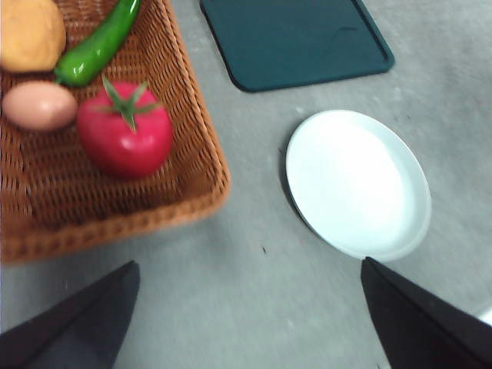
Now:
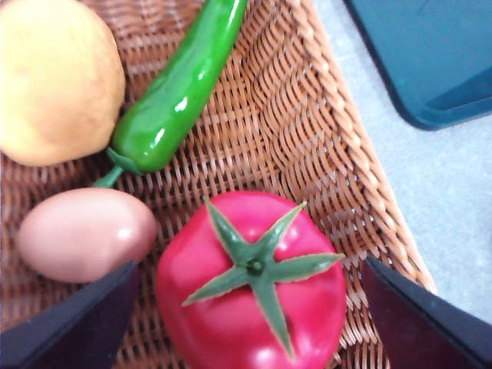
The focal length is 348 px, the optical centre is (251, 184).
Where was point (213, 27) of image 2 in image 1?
[119, 16]
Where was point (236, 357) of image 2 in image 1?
[112, 139]
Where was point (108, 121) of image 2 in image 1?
[55, 53]
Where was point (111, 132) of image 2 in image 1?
[57, 61]
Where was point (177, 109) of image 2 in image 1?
[94, 54]
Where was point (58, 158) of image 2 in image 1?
[27, 66]
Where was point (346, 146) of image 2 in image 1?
[182, 75]
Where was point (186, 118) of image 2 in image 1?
[99, 60]
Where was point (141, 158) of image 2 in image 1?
[72, 75]
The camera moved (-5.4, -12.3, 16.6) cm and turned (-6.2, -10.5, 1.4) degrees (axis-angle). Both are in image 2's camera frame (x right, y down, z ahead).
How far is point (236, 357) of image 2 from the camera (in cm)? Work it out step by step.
Match in image 1: (112, 139)
Lens distortion: small
With the camera's turn undone = (112, 139) rotated by (6.2, 10.5, -1.4) degrees = (178, 106)
Shift in y = 106 − 357 = -251 px
Pixels from centre = 106 − 184 = -78 px
Depth = (focal length × move down − pixels from centre × move ahead) ÷ shift = (348 × (-12.3) − (-78) × 16.6) ÷ (-251) = (-4280.4 − (-1294.8)) ÷ (-251) = -2985.6 ÷ (-251) = 11.9 cm
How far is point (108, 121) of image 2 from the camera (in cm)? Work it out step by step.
Match in image 1: (55, 53)
Lens distortion: small
With the camera's turn undone = (55, 53) rotated by (6.2, 10.5, -1.4) degrees = (122, 25)
Shift in y = 25 − 121 = -96 px
Pixels from centre = 25 − 184 = -159 px
Depth = (focal length × move down − pixels from centre × move ahead) ÷ shift = (348 × (-12.3) − (-159) × 16.6) ÷ (-96) = (-4280.4 − (-2639.4)) ÷ (-96) = -1641 ÷ (-96) = 17.1 cm
